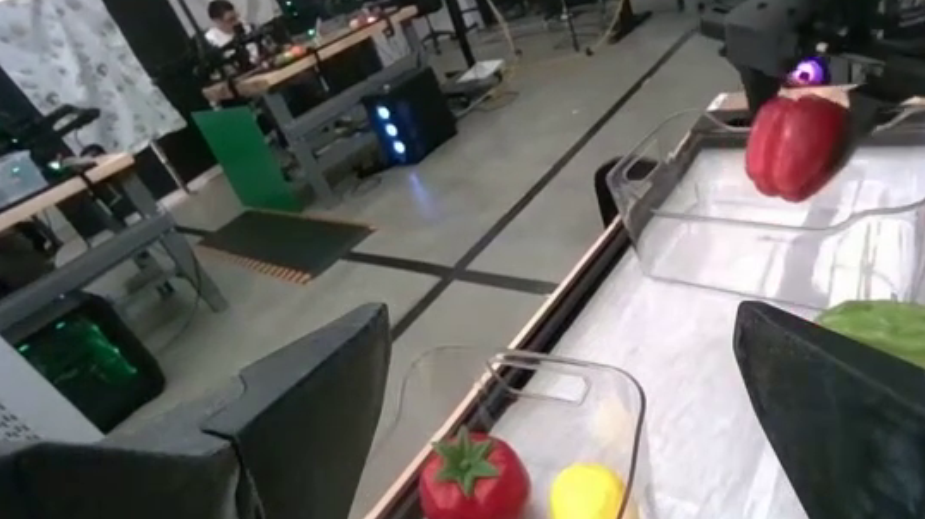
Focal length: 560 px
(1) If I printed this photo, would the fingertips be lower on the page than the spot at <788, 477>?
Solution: no
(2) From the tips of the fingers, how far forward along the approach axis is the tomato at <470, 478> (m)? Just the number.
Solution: 0.172
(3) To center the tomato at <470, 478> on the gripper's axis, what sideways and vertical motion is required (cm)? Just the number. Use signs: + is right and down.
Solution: (-3.6, 20.2)
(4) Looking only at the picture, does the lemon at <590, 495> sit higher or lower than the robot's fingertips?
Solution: lower
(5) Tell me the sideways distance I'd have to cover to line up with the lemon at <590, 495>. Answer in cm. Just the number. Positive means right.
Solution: 3.5
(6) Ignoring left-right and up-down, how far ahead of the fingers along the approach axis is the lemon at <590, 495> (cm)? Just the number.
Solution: 15.5
